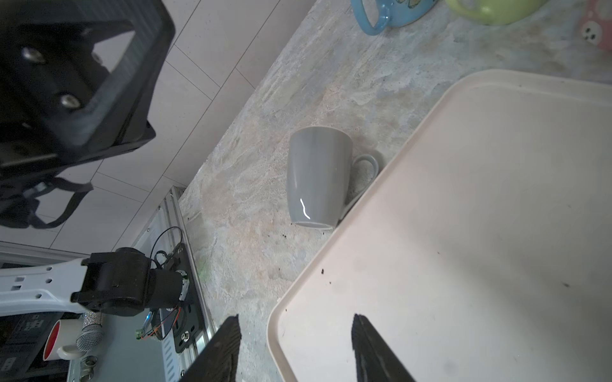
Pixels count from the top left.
1. Tell me whether the tray at (468,255) is left or right of the side-lying glossy grey ceramic mug at (319,163) in the image.
A: right B: left
A
2. If the handle at (364,157) stays put, which way does the tray at (468,255) go to reach it, right or left?
A: left B: right
A
3. Which vertical direction in the image should the gripper move in to avoid contact with the handle at (364,157)?
A: up B: down
B
4. i need to know: does the handle at (364,157) go farther from the camera or closer to the camera when it's moved to the tray at (468,255)?
A: closer B: farther
A
5. Tell me whether the handle at (364,157) needs to go down or up in the image to reach the tray at (468,255).
A: up B: down
B
6. With respect to the picture, does the tray at (468,255) head down or up to reach the side-lying glossy grey ceramic mug at (319,163)?
A: down B: up
B
